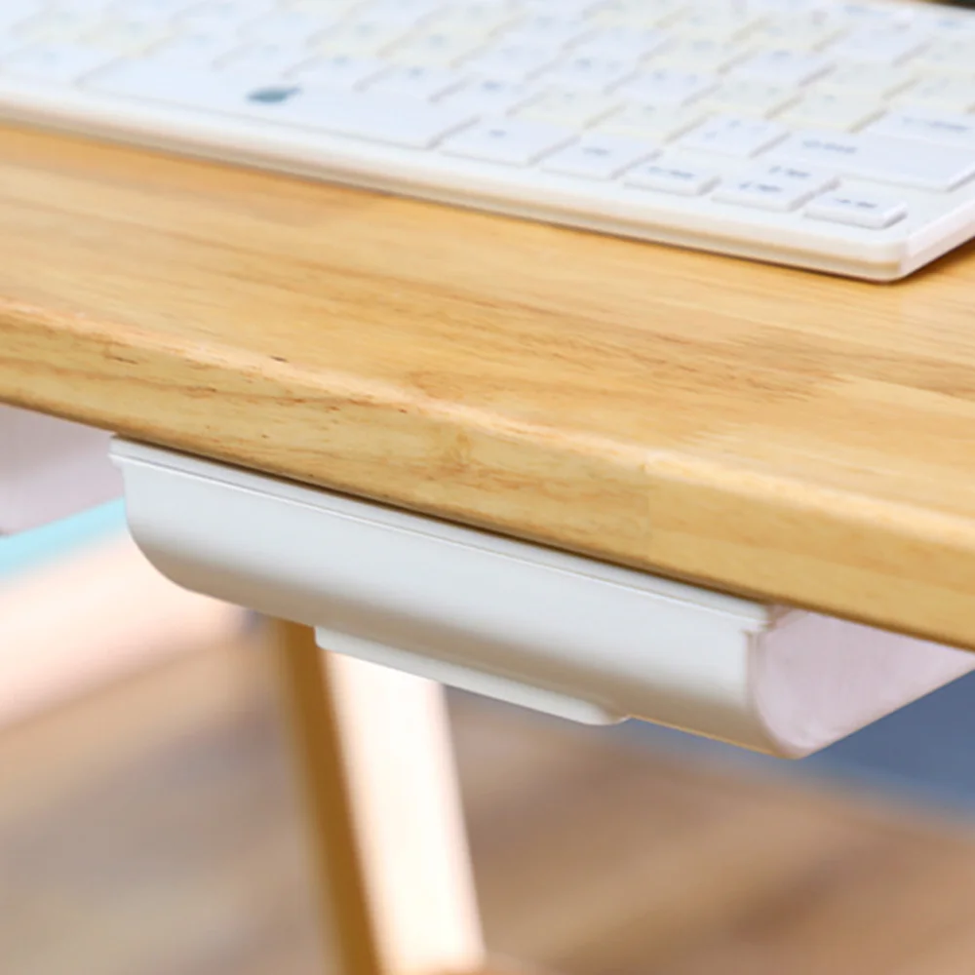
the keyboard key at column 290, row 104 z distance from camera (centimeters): 65.8
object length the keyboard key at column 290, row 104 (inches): 3.3
